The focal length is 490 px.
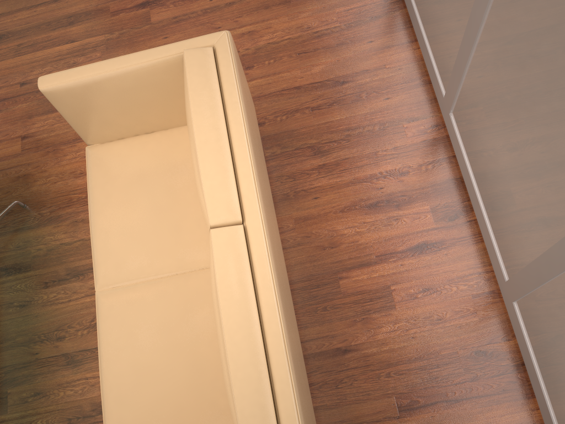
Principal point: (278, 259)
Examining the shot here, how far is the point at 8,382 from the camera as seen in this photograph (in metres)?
2.57

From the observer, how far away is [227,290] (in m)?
1.68

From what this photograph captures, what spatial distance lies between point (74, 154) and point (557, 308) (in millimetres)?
2650

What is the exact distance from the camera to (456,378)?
2283 mm

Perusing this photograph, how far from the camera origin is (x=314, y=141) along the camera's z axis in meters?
2.73

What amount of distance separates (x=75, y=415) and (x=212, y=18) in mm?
2469

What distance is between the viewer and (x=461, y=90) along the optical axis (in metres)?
2.31

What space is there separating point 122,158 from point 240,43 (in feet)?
3.80

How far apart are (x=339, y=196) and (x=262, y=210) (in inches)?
36.1

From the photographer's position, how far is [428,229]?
2.50 metres

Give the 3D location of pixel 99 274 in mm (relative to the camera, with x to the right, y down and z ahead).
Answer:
(-819, 67, 2224)

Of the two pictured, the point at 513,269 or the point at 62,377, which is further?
the point at 62,377

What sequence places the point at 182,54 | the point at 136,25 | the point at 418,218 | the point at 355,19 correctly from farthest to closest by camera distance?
1. the point at 136,25
2. the point at 355,19
3. the point at 418,218
4. the point at 182,54

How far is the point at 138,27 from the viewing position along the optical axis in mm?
3133

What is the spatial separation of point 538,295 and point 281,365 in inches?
43.7

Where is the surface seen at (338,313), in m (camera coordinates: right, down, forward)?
(0.30, 0.27, 2.44)

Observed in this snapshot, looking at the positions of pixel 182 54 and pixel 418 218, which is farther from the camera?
pixel 418 218

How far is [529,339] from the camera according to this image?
2139 millimetres

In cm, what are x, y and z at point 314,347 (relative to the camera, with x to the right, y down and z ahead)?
(17, 44, 241)

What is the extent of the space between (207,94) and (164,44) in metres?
1.41

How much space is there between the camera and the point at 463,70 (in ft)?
7.29

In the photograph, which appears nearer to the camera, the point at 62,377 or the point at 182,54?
the point at 182,54

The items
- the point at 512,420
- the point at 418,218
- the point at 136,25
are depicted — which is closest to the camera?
the point at 512,420
